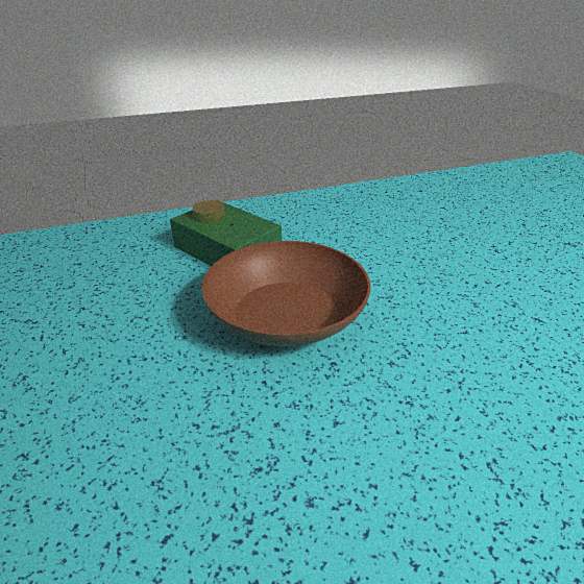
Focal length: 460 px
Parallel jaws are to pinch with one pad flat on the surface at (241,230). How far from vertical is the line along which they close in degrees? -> 0 deg
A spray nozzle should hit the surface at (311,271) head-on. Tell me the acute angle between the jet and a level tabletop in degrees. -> 45 deg
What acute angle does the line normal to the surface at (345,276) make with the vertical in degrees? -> 53 deg
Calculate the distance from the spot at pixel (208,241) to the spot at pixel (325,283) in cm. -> 9 cm
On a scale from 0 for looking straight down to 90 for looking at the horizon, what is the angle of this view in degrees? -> 55 deg
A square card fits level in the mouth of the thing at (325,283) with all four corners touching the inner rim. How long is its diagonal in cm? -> 10 cm
